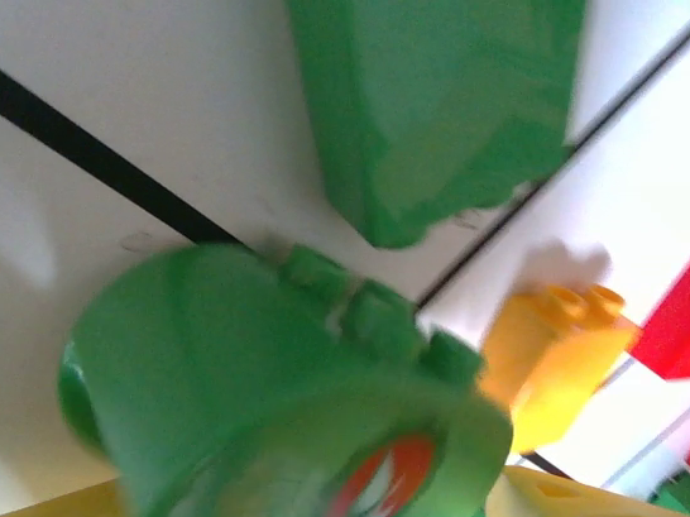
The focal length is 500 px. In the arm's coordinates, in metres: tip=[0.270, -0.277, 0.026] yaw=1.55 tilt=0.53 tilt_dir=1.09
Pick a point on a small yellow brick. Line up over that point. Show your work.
Small yellow brick: at (552, 348)
Going straight down, the gripper lands at: (342, 488)
Gap right in the image ≈ 0.050 m
Gap up in the image ≈ 0.014 m
Image right, in the arm's axes = (cos(yaw), sin(yaw)) = (cos(1.55), sin(1.55)) = (0.021, 1.000)
Image up, in the arm's axes = (-sin(yaw), cos(yaw)) = (-1.000, 0.021)
Move = gap right × image right + gap up × image up = 0.050 × (0.021, 1.000) + 0.014 × (-1.000, 0.021) = (-0.013, 0.050) m
Target = tip + move = (0.270, -0.277) + (-0.013, 0.050) = (0.257, -0.227) m
Distance to move = √((-0.013)² + 0.050²) = 0.052 m
Lined up to begin with (within 0.02 m)? 0.052 ≥ 0.02, so no
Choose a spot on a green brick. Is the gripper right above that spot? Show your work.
Green brick: at (439, 114)
Going straight down, the gripper lands at: (342, 488)
Gap right in the image ≈ 0.013 m
Gap up in the image ≈ 0.067 m
Image right, in the arm's axes = (cos(yaw), sin(yaw)) = (cos(1.55), sin(1.55)) = (0.021, 1.000)
Image up, in the arm's axes = (-sin(yaw), cos(yaw)) = (-1.000, 0.021)
Move = gap right × image right + gap up × image up = 0.013 × (0.021, 1.000) + 0.067 × (-1.000, 0.021) = (-0.067, 0.014) m
Target = tip + move = (0.270, -0.277) + (-0.067, 0.014) = (0.203, -0.263) m
Distance to move = √((-0.067)² + 0.014²) = 0.068 m
Lined up (within 0.02 m)? 0.068 ≥ 0.02, so no
